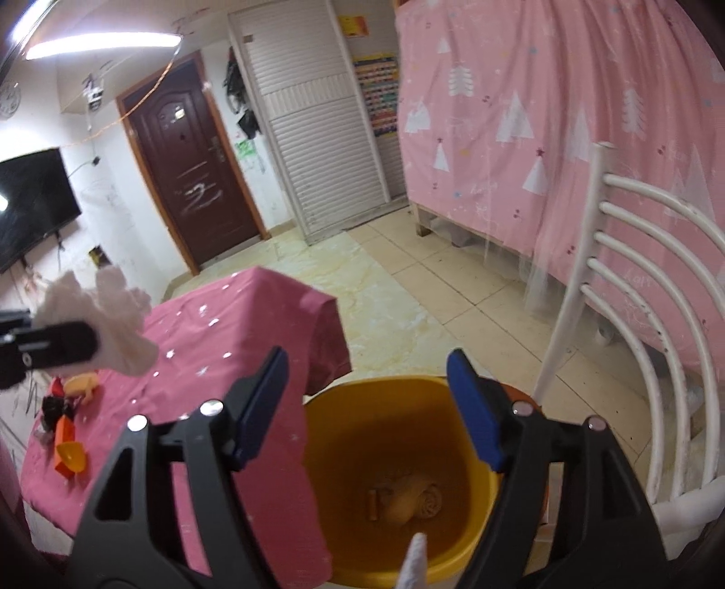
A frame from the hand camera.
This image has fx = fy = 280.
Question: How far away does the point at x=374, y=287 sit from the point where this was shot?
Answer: ~5.0 feet

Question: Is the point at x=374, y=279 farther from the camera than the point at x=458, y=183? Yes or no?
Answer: yes

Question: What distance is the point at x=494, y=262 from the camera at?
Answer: ~4.1 feet

